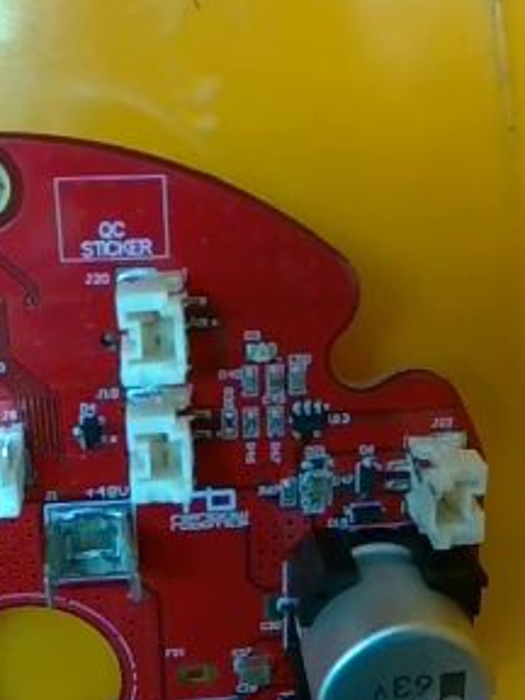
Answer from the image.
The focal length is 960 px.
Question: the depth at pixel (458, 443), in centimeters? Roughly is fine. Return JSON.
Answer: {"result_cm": 10}

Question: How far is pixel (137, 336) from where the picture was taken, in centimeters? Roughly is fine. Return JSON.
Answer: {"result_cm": 9}

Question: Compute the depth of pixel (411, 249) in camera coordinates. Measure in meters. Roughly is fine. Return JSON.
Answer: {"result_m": 0.10}

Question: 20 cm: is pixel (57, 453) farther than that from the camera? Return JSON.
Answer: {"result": false}

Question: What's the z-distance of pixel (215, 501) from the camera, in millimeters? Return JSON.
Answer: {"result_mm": 98}

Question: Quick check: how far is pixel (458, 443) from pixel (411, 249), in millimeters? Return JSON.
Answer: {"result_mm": 21}

